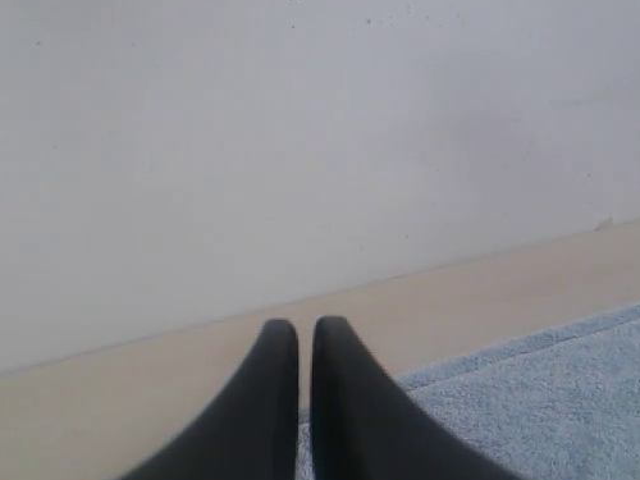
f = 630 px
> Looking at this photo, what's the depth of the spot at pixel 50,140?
~62.7cm
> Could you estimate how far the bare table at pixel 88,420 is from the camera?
~57.4cm
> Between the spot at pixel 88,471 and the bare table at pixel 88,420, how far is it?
~7.9cm
